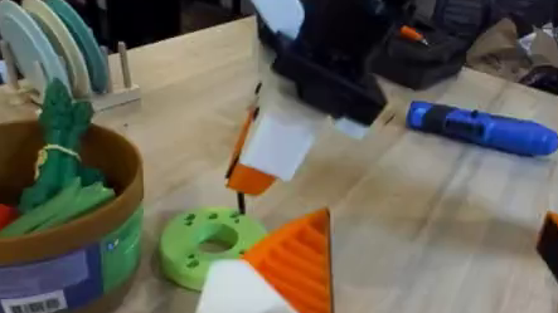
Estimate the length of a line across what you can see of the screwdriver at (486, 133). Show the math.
Real size ≈ 4.2 cm
Opposite edges: (484, 145), (490, 114)
Size in pixels = √((490 - 484)² + (145 - 114)²) = 32 px
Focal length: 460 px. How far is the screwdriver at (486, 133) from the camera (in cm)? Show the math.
Distance = focal length × real size / size in pixels = 460 × 4.2 / 32 = 60.4 cm
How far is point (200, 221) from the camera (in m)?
0.396
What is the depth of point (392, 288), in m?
0.393
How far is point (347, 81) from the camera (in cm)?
23.5
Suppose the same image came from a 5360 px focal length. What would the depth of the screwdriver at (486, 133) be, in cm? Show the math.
Distance = focal length × real size / size in pixels = 5360 × 4.2 / 32 = 703.5 cm
